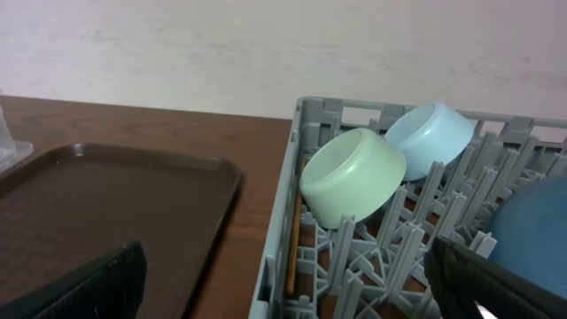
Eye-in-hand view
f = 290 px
Query: Can you tell if the spot at (53, 210) is closer to the camera than the spot at (174, 104)? Return a boolean.
Result: True
Query: How much farther away does the spot at (306, 65) sit than the spot at (249, 224) (cm)?
Result: 21.2 centimeters.
Query: How far does the spot at (428, 175) lie from the point of view of this shot (cm)?
Result: 31.8 centimeters.
Query: Find out if the spot at (27, 60) is farther than 100 centimeters from the camera
Return a boolean.
Result: False
